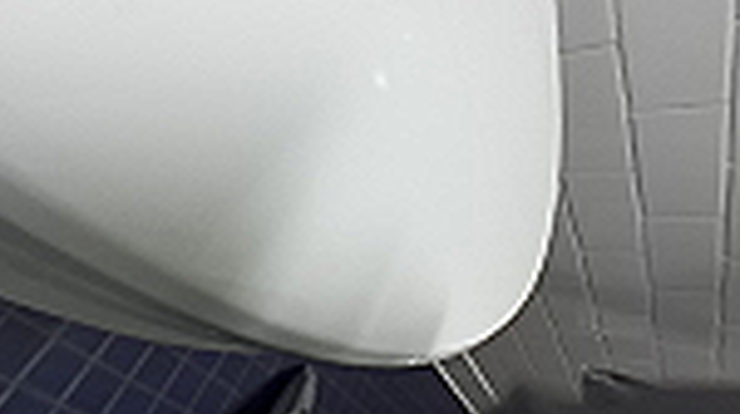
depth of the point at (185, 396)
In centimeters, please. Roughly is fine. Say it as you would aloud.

sixty centimetres

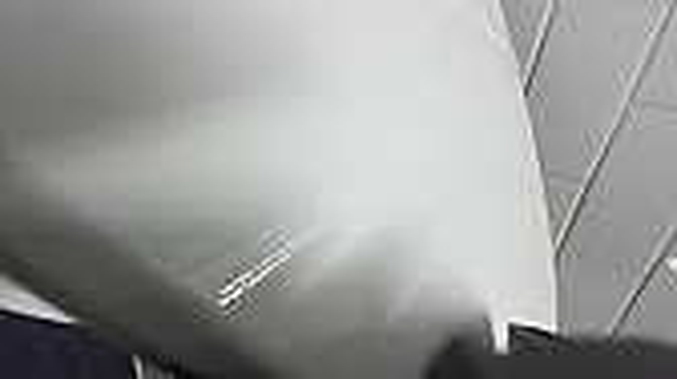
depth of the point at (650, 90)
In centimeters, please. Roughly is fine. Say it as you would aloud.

twenty-seven centimetres

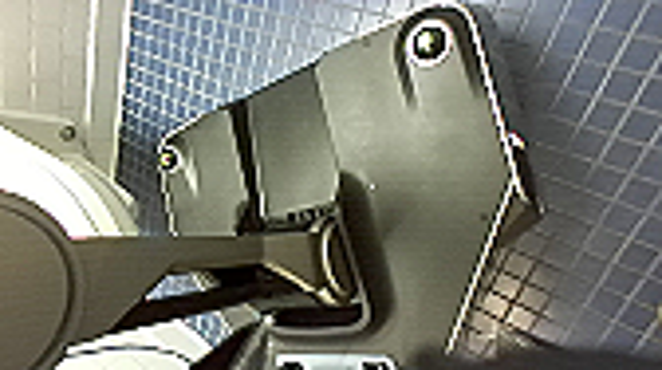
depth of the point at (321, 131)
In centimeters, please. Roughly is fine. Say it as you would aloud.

fifty-seven centimetres

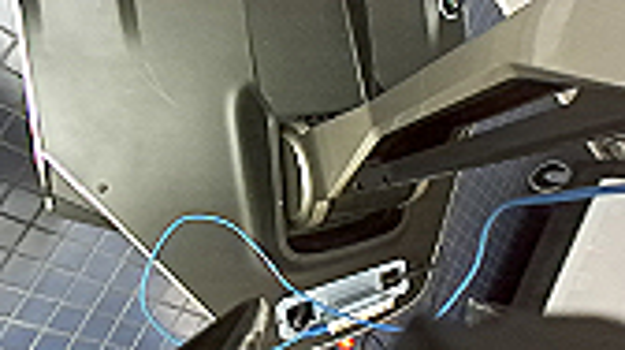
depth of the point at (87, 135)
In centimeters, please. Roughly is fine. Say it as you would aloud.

thirty-three centimetres

